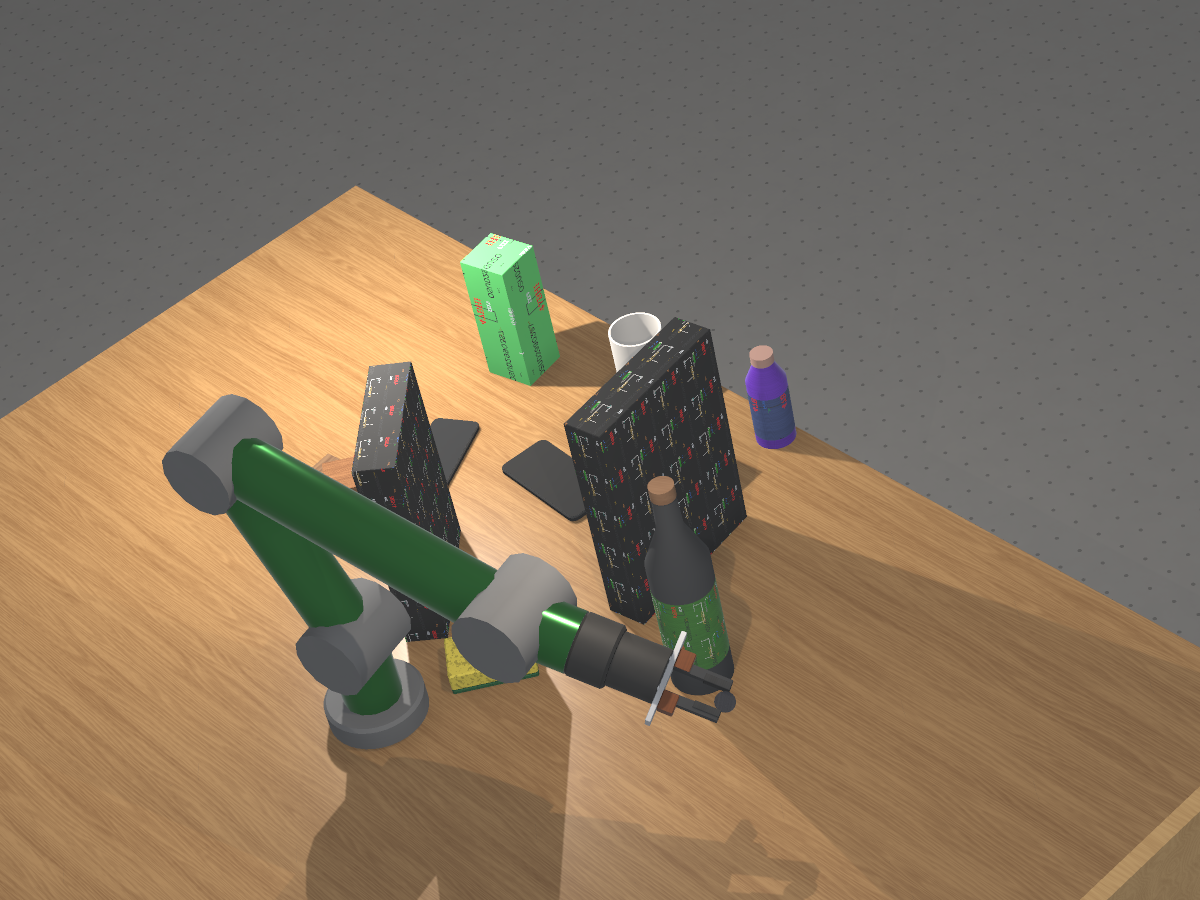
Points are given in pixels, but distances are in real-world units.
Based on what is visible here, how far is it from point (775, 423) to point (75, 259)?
215.3 cm

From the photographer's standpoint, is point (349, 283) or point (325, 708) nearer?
point (325, 708)

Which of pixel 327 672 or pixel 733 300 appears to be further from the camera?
pixel 733 300

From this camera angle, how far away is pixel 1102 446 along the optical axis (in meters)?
4.21

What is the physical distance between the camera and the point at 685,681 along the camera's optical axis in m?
3.10

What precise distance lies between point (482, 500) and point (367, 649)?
0.43 meters

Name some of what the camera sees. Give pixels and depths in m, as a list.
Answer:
- bottle (769,400): 3.359 m
- phone (548,478): 3.437 m

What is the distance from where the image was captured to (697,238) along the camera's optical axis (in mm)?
4811

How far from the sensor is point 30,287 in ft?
16.65

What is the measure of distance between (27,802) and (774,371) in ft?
3.46

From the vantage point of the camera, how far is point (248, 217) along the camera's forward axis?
16.796 ft

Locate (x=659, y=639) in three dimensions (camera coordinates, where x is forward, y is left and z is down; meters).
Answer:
(3.194, -0.071, 0.227)

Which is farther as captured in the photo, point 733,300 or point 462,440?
point 733,300

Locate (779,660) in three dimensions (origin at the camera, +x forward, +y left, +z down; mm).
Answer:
(3132, -211, 248)

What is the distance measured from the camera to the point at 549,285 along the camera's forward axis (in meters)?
4.79

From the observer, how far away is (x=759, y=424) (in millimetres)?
3393

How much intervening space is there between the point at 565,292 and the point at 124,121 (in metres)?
1.22

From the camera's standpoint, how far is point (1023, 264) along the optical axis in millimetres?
4587
